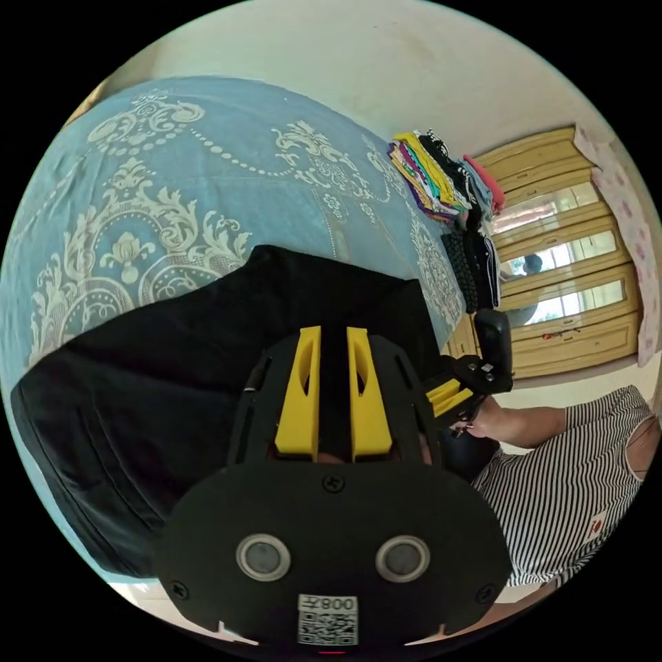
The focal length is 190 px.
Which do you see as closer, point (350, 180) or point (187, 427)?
point (187, 427)

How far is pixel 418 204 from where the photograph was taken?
2.831ft

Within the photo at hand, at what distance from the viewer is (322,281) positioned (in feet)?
1.062

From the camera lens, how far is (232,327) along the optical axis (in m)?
0.210

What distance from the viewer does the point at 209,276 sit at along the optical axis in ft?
0.727

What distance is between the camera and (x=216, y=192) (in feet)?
0.767

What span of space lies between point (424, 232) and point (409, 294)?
21.54 inches

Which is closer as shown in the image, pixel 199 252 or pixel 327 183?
pixel 199 252

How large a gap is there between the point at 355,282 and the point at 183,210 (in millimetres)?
331

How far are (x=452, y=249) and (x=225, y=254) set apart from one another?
120.4cm

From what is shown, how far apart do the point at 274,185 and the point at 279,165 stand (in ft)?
0.260

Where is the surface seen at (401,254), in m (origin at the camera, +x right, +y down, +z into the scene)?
(0.221, -0.269, 0.572)

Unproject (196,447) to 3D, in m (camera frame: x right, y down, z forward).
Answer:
(-0.140, 0.112, 0.151)

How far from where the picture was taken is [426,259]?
71.9 cm

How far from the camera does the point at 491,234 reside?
52.20 inches

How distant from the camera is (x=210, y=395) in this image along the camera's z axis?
0.578 feet

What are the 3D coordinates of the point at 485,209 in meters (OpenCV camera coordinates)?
(1.160, -0.977, 1.009)

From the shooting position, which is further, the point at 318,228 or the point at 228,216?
the point at 318,228

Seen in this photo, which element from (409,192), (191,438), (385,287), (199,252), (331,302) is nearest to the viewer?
(191,438)

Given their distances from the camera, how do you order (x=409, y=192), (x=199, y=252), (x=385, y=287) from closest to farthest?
(x=199, y=252)
(x=385, y=287)
(x=409, y=192)

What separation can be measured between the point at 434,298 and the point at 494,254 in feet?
2.148

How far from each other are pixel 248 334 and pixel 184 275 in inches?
4.71

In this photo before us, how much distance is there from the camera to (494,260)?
84.0 cm
